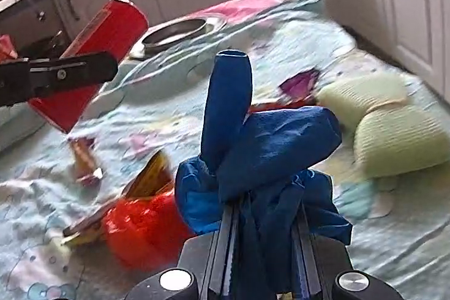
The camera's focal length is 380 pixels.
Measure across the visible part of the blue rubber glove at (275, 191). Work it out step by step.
Real span ≈ 5.6 cm
Edges: (176, 202), (331, 185)
Span in pixels = sqrt((331 - 176)^2 + (202 - 185)^2) = 156 px
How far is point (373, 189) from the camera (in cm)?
28.6
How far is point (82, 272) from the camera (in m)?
0.267
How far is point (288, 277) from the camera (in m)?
0.107
